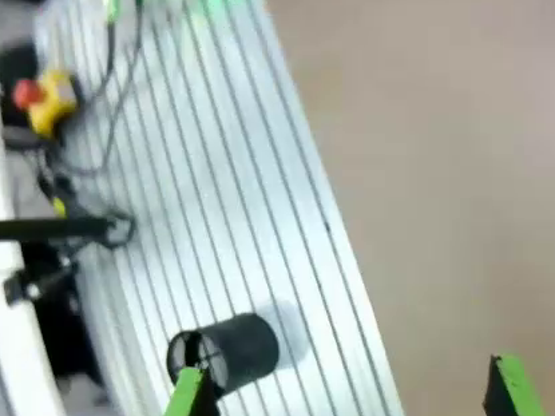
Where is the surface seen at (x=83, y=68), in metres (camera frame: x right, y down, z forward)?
(-0.309, -0.223, 0.713)

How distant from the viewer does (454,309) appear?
0.299m

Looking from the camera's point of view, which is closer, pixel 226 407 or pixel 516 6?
pixel 516 6

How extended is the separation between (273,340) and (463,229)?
293 mm

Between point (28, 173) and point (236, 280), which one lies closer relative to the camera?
point (236, 280)

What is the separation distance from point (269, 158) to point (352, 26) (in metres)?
0.225

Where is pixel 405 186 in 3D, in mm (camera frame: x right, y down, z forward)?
(86, -15, 320)

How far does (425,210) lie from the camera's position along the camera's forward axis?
312 mm

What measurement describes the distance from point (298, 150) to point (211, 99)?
0.140 metres

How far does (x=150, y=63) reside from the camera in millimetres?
644

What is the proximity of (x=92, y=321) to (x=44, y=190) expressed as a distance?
0.218 m

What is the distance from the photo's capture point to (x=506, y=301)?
0.282 metres

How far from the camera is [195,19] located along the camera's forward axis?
0.608 metres

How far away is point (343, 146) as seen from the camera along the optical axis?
0.345 m

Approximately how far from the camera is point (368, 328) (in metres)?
0.479

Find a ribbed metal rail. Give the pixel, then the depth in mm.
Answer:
[228,228], 567 mm

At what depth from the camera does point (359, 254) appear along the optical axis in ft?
1.102
